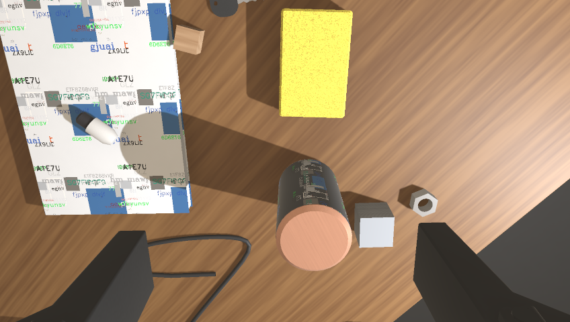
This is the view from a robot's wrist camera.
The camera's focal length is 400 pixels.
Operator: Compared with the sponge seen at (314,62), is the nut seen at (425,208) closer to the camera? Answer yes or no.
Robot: No.
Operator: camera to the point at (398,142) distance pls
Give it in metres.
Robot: Roughly 0.44 m.
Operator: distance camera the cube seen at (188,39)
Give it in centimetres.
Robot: Roughly 38 cm.
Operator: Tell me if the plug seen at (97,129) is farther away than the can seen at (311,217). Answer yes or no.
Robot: Yes.
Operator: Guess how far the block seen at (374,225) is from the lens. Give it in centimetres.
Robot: Roughly 43 cm.
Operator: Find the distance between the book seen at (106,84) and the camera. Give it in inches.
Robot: Roughly 16 in.
